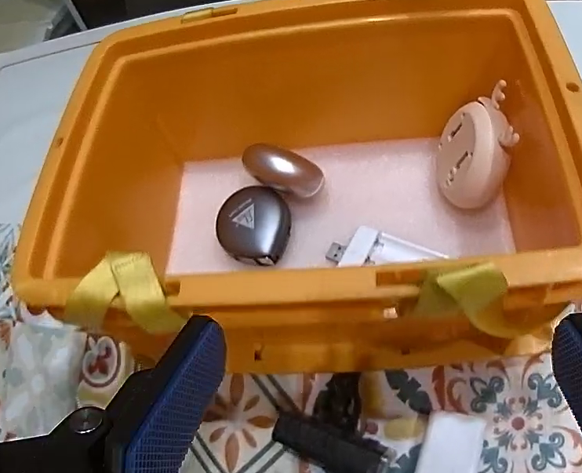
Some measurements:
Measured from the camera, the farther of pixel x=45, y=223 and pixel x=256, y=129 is pixel x=256, y=129.
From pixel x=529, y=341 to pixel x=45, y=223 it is 291 millimetres.
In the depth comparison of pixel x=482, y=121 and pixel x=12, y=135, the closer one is pixel x=482, y=121.
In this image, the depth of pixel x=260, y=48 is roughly 293 millimetres.
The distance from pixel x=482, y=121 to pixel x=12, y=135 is 539 millimetres.
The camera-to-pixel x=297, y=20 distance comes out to 277 millimetres.
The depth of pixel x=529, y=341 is 270 millimetres.
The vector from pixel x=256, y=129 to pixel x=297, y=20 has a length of 105 millimetres.
